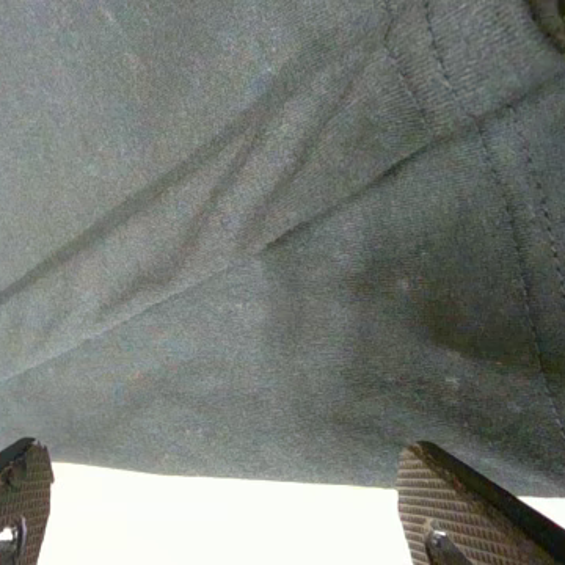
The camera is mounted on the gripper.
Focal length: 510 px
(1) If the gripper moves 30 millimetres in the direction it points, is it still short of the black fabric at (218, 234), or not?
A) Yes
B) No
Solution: A) Yes
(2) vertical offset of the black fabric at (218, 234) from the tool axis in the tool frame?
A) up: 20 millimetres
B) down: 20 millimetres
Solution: A) up: 20 millimetres
